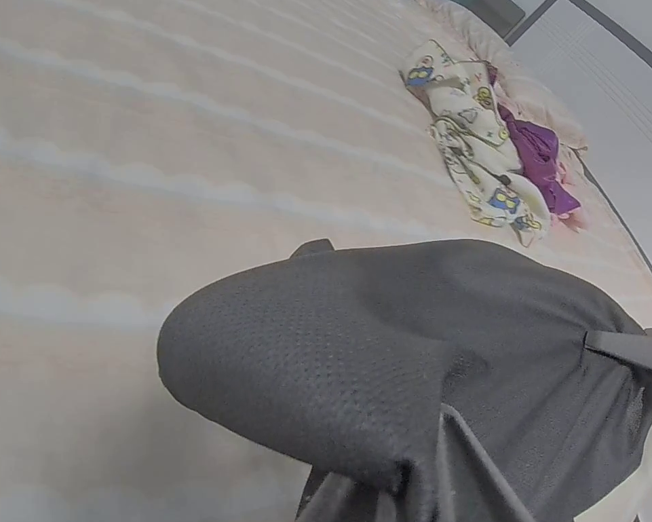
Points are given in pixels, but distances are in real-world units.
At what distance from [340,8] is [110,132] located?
50.3 cm

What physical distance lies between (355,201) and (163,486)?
0.209m

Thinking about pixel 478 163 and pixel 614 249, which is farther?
pixel 614 249

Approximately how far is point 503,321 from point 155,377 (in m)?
0.165

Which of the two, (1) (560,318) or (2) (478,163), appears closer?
(1) (560,318)

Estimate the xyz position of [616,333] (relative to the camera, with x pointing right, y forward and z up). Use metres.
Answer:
(0.180, 0.174, -0.052)

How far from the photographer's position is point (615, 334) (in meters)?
0.173

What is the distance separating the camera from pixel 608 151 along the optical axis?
2.739ft

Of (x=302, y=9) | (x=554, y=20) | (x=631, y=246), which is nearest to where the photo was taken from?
(x=302, y=9)

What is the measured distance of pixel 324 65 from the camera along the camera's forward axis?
359 millimetres

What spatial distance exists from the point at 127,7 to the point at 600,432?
45.8 cm

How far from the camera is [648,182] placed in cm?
72.7

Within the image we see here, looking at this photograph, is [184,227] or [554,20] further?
[554,20]

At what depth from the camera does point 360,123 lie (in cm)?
32.7

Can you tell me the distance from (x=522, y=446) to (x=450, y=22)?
124.8 centimetres

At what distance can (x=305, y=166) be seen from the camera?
0.252 meters

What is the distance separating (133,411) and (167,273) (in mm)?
62

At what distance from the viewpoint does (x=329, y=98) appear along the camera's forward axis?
1.064 feet

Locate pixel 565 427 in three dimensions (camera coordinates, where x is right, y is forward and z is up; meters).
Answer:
(0.118, 0.147, -0.091)

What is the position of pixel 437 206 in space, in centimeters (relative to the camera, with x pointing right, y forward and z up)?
(10.4, 31.7, 5.1)

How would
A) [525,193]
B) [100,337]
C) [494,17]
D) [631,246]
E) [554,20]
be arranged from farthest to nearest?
[494,17] > [554,20] > [631,246] > [525,193] > [100,337]

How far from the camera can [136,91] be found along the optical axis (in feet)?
0.678

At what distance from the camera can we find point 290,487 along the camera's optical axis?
0.452 ft
